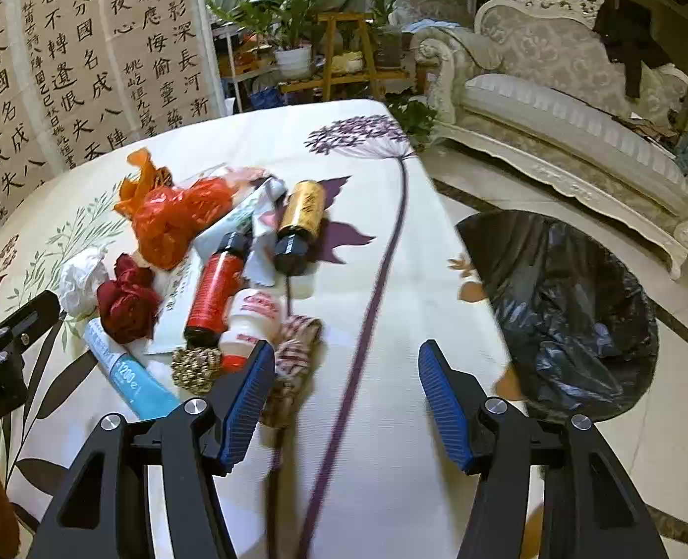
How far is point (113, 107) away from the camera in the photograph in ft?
2.082

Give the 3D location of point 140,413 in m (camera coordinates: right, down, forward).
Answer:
(-0.105, 0.069, 0.120)

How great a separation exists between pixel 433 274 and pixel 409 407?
0.256ft

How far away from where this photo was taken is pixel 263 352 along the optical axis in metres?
0.109

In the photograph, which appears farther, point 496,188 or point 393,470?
point 496,188

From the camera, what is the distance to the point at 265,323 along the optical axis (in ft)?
0.448

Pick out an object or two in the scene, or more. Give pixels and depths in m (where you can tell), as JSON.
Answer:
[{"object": "gold bottle", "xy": [302, 219], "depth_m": 0.181}, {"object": "small white bottle", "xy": [253, 323], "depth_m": 0.134}, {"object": "braided cord", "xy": [292, 353]}, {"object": "bin", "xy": [570, 308], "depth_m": 0.302}, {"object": "sofa", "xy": [570, 100], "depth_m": 0.997}]

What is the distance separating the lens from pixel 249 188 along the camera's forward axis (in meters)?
0.250

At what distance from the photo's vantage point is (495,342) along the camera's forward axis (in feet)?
0.456

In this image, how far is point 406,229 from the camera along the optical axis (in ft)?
0.645

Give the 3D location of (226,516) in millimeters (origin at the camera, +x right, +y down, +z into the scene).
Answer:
(-50, 101, 93)

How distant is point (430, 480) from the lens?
10.2 cm

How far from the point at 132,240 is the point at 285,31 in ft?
4.024

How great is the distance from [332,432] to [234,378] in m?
0.054

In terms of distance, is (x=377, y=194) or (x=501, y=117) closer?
(x=377, y=194)

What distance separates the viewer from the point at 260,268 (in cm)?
17.1

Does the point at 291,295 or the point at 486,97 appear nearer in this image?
the point at 291,295

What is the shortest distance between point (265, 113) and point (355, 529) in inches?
18.30
